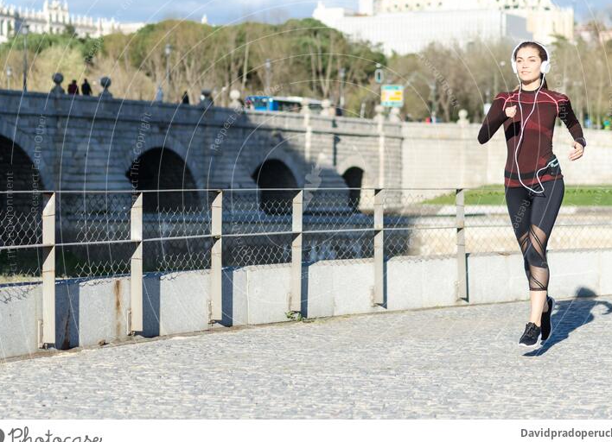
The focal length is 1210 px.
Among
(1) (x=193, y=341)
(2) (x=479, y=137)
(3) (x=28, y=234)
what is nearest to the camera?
(2) (x=479, y=137)

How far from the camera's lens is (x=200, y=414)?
711 centimetres

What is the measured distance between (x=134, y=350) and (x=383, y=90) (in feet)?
216

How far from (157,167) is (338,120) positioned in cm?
1150

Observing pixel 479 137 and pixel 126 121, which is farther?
pixel 126 121

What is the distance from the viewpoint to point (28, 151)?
129 ft

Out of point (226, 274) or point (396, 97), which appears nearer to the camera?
point (226, 274)

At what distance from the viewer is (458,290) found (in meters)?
13.7

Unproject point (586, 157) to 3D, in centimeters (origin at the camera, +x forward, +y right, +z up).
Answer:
(6672, 1547, 350)

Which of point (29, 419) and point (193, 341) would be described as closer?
point (29, 419)

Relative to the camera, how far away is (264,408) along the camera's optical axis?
23.9 feet

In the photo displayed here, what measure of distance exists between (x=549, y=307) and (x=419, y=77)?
70023mm

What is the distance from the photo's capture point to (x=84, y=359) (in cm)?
950

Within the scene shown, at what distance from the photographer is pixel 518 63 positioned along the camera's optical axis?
8985 millimetres

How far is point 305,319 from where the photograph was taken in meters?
12.3

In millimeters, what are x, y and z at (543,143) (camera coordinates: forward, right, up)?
(8871, 1740, 567)

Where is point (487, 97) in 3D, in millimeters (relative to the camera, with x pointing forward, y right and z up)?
(61353, 9230, 6248)

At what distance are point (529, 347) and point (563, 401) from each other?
5.66 feet

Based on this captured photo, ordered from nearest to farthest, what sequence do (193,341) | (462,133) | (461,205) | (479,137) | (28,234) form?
(479,137) < (193,341) < (461,205) < (28,234) < (462,133)

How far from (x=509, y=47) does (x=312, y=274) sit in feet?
205

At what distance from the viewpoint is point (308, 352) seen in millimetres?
9829

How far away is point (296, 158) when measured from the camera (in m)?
55.8

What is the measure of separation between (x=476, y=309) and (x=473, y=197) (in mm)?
38536
